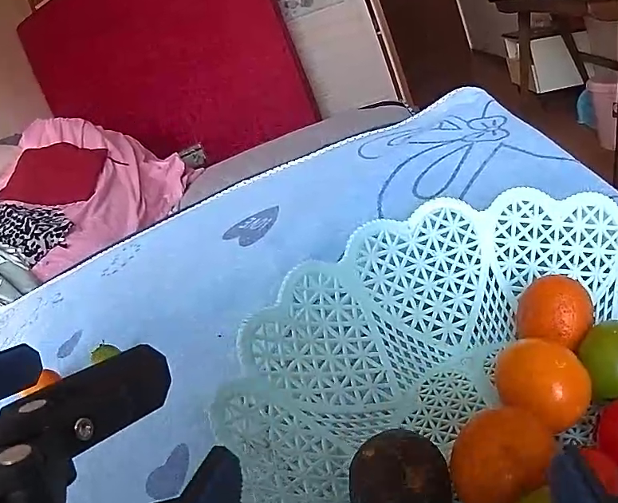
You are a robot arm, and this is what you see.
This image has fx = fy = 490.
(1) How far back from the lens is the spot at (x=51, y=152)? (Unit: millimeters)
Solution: 1951 mm
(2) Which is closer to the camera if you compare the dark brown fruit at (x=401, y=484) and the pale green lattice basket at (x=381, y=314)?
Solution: the dark brown fruit
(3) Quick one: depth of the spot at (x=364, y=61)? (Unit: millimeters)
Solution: 3348 mm
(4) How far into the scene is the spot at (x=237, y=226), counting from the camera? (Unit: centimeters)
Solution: 51.0 cm
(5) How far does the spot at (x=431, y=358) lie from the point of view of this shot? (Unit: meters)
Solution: 0.232 m
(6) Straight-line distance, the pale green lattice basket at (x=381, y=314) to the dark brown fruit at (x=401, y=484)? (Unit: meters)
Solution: 0.104 m
